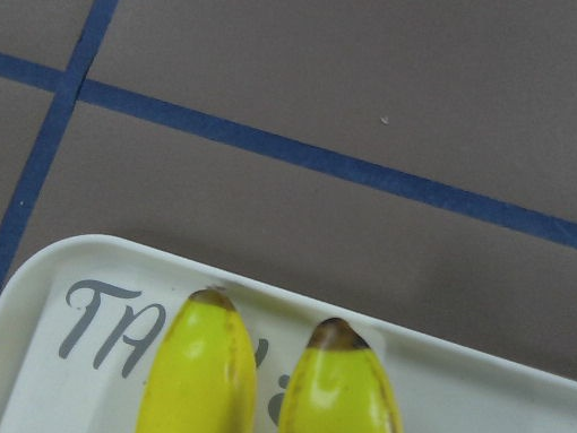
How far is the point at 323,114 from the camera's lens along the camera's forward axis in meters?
0.21

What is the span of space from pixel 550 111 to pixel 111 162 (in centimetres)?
17.7

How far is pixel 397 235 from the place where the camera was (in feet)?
0.66

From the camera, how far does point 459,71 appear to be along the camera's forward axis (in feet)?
0.70

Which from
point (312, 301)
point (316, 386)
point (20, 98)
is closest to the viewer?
point (316, 386)

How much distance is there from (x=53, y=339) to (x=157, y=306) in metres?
0.04

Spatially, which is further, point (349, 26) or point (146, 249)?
point (349, 26)

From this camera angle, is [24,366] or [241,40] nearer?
[24,366]

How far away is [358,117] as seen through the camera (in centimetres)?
21.1

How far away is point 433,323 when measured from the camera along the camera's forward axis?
195mm

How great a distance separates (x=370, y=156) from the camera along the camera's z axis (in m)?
0.21

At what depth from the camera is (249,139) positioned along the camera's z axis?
0.693 feet

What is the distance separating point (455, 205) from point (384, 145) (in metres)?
0.04

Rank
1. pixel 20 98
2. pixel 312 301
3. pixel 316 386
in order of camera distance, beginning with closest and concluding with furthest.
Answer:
pixel 316 386 < pixel 312 301 < pixel 20 98

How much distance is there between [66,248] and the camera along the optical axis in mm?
194

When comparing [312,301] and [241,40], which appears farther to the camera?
[241,40]

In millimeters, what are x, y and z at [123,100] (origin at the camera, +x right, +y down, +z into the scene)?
(-67, -48, 216)

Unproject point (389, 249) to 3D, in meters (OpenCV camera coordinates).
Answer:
(0.039, 0.013, 0.201)

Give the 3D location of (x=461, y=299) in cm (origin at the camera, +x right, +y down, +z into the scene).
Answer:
(6.5, 3.1, 19.7)

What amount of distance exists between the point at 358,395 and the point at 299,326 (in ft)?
0.19

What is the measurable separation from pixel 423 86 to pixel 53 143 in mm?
151

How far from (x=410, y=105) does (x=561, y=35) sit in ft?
0.23

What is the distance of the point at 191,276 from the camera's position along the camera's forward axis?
19.6 cm
